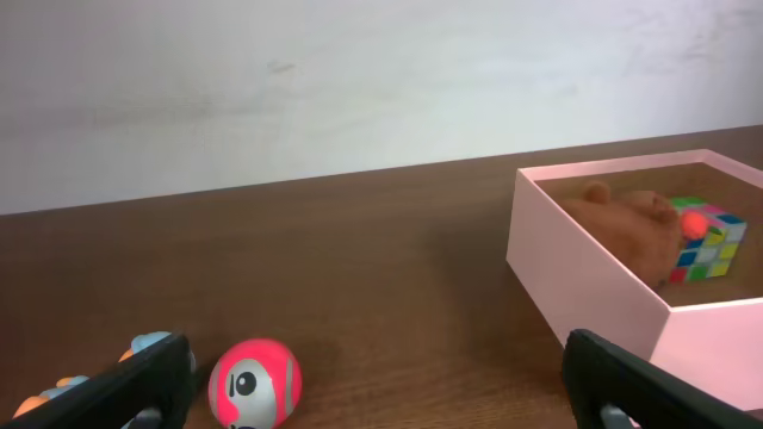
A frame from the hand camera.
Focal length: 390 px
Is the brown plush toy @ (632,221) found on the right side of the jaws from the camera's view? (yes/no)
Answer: yes
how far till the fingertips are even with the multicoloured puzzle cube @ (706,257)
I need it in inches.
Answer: Around 8.4 in forward.
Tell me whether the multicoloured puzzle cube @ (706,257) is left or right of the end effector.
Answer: The answer is right.
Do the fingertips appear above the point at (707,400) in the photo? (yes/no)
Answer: Yes.
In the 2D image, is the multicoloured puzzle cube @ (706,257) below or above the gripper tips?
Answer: In the 2D image, the multicoloured puzzle cube @ (706,257) is above the gripper tips.
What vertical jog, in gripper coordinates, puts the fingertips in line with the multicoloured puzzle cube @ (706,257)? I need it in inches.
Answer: The gripper should go 4.2 in down.
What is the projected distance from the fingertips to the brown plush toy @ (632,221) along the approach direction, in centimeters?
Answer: Around 19.5 cm forward.
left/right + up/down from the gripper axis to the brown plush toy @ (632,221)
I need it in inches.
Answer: Move 7.6 in right and 2.5 in down.
